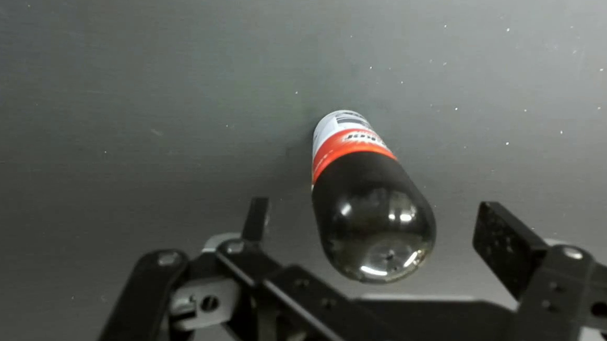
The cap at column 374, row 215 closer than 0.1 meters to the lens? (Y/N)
N
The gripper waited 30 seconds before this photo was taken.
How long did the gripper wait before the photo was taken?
30 seconds
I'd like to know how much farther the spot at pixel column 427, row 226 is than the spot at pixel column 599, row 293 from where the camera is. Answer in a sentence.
The spot at pixel column 427, row 226 sits deeper in the scene than the spot at pixel column 599, row 293, by 0.051 meters.
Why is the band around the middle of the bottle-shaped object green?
The band isn't green; it is red-orange.
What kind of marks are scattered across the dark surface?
Small bright specks
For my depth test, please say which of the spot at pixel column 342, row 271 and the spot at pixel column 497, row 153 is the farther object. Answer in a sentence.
Between the spot at pixel column 342, row 271 and the spot at pixel column 497, row 153, the greater distance from the camera belongs to the spot at pixel column 497, row 153.
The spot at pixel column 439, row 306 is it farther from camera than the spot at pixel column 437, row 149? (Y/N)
N
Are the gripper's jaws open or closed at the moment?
The gripper's jaws are open, with a wide gap between them.
